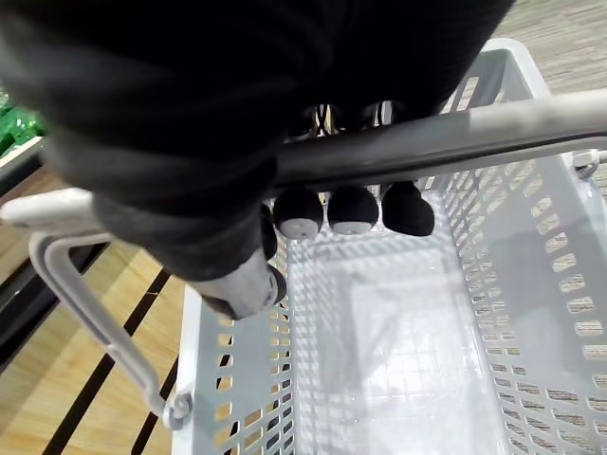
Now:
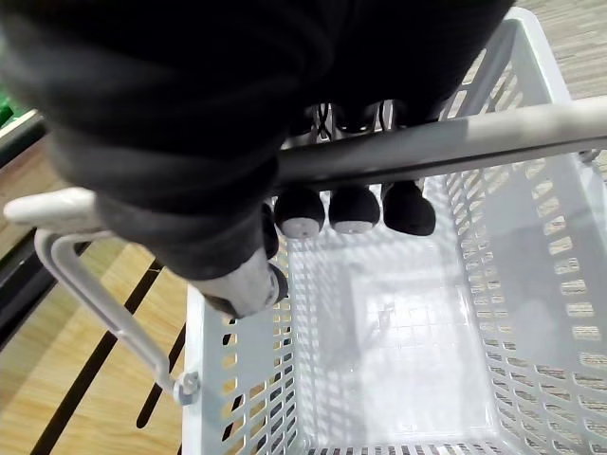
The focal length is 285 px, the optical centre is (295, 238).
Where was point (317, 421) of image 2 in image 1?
[317, 452]
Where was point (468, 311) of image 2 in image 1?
[472, 335]
